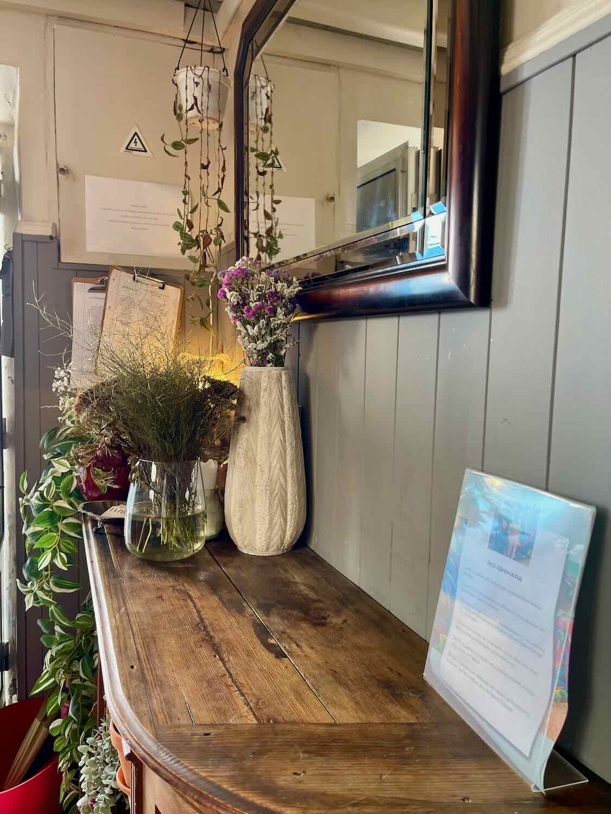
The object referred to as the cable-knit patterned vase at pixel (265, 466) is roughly 0.3m long.
